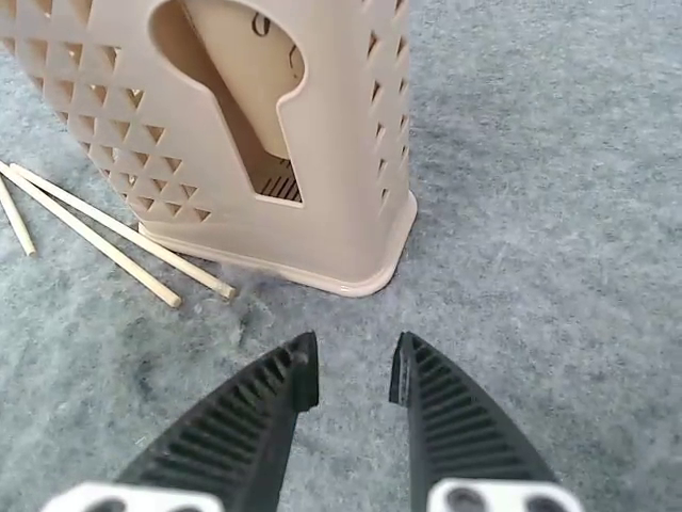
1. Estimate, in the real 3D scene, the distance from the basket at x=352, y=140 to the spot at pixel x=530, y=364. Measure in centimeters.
11.4 cm
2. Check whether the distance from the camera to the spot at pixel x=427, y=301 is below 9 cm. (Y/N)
N
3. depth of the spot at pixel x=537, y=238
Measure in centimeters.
22.9 cm
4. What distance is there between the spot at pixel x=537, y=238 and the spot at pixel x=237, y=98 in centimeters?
14.9 cm
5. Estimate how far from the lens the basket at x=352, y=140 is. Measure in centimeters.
16.0 cm
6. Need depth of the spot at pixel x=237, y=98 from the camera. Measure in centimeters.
18.1 cm
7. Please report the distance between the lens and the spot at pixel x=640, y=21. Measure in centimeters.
32.7 cm
